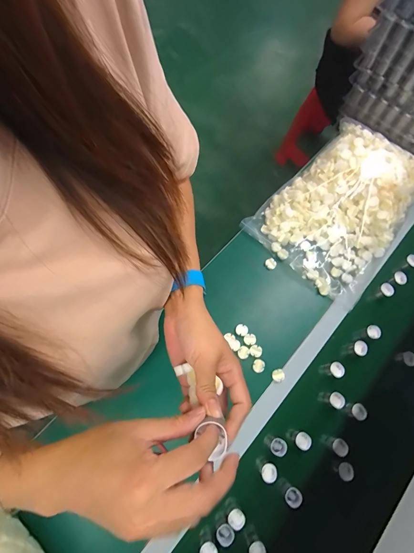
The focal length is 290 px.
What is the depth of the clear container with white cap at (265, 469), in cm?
60.0
